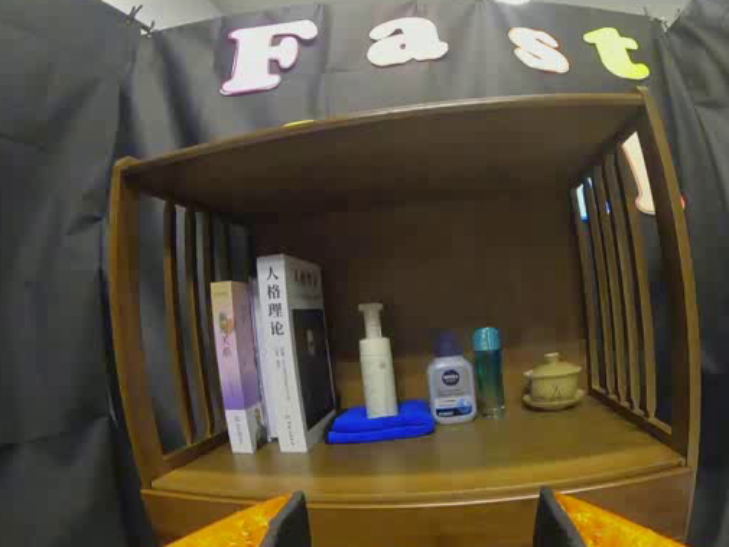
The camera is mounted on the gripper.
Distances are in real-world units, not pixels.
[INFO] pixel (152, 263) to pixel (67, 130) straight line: 49.7 cm
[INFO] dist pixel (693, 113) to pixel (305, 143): 144.5 cm
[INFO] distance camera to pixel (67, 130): 99.5 cm
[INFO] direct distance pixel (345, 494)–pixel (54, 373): 76.0 cm
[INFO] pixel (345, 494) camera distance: 37.8 cm
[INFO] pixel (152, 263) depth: 101.1 cm
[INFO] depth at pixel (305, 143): 45.2 cm
